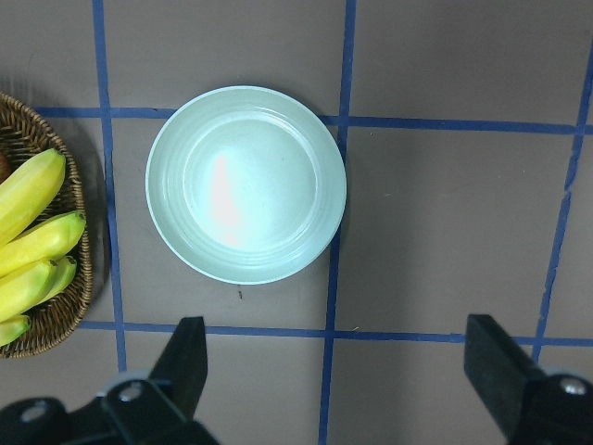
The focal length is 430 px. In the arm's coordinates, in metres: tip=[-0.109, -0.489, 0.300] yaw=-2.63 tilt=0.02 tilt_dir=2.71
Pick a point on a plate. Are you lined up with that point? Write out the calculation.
Plate: pixel (246, 175)
Where the gripper would land: (317, 195)
Gap right in the picture ≈ -0.073 m
Gap up in the picture ≈ 0.021 m
Picture right, in the arm's axes = (cos(yaw), sin(yaw)) = (cos(-2.63), sin(-2.63)) = (-0.872, -0.490)
Picture up, in the arm's axes = (-sin(yaw), cos(yaw)) = (0.490, -0.872)
Move = gap right × picture right + gap up × picture up = -0.073 × (-0.872, -0.490) + 0.021 × (0.490, -0.872) = (0.074, 0.017) m
New position = tip + move = (-0.109, -0.489) + (0.074, 0.017) = (-0.035, -0.472) m
Length of the move = √(0.074² + 0.017²) = 0.076 m
Lined up (within 0.02 m)? 0.076 ≥ 0.02, so no
